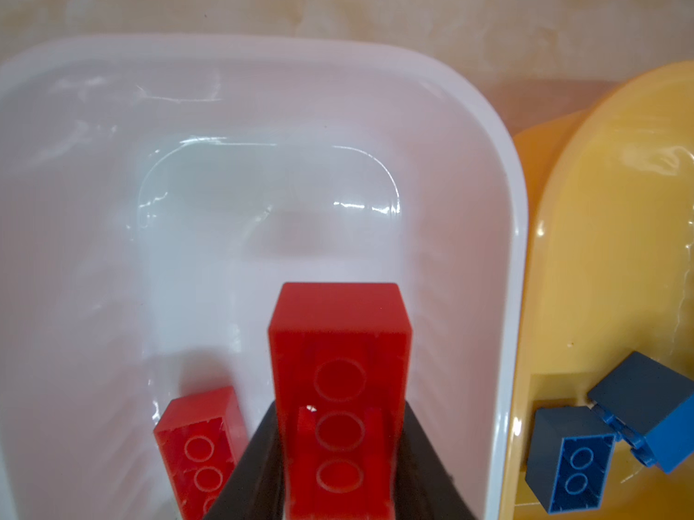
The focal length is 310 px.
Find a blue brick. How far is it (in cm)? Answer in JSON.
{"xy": [571, 441], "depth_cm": 16.9}
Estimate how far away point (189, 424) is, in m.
0.140
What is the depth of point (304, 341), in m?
0.069
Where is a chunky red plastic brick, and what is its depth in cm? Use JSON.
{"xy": [340, 326], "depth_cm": 6.9}
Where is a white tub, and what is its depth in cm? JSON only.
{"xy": [160, 175], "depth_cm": 14.0}
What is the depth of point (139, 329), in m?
0.151
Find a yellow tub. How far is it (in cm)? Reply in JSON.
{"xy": [658, 177], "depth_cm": 16.5}
